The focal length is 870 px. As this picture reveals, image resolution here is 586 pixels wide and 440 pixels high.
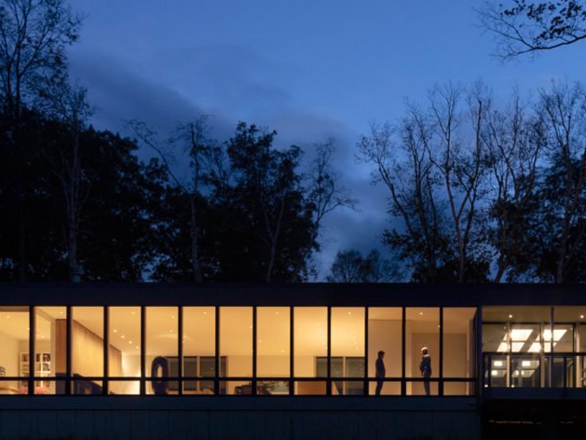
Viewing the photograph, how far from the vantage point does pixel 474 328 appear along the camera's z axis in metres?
20.1

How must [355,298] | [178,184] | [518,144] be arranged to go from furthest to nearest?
[178,184], [518,144], [355,298]

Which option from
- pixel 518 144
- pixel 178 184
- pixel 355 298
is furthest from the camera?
pixel 178 184

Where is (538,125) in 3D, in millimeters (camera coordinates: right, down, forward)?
(9367, -3623, 32998)

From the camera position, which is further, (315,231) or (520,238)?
(315,231)

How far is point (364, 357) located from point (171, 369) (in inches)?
177

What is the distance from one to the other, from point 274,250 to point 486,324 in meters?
18.2

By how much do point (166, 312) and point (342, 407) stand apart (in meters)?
4.62

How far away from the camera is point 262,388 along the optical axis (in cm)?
2009

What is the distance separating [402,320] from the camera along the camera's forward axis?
67.3 feet

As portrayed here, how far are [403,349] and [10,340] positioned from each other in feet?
29.8

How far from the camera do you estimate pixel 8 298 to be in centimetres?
2033

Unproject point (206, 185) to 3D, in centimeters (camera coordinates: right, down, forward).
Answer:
(-386, -155, 4010)

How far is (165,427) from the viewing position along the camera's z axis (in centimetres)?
1999

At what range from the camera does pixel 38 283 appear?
20.3 meters

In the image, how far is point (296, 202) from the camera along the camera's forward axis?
40.5 m

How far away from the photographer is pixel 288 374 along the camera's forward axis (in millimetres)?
20183

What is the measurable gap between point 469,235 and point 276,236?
8.65m

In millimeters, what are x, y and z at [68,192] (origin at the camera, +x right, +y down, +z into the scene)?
(-8690, -1039, 35093)

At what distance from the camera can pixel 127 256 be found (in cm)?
4053

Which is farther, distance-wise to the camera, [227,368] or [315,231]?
[315,231]

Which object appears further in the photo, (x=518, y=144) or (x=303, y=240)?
(x=303, y=240)

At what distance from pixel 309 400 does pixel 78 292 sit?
5746mm
